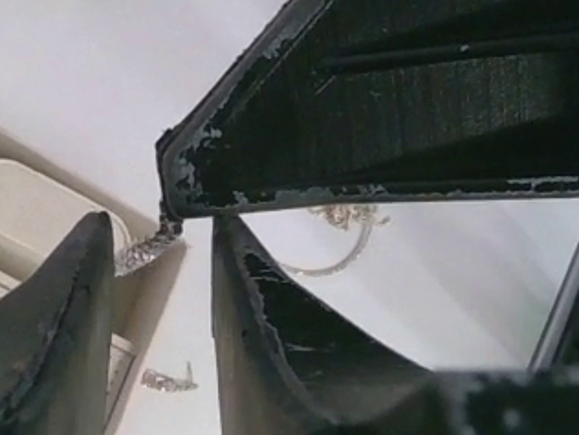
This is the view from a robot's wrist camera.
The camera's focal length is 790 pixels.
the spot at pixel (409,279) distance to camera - 52.4 centimetres
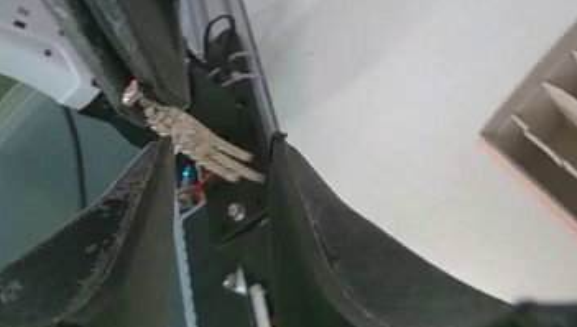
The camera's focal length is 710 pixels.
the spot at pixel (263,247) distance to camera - 54.1 centimetres
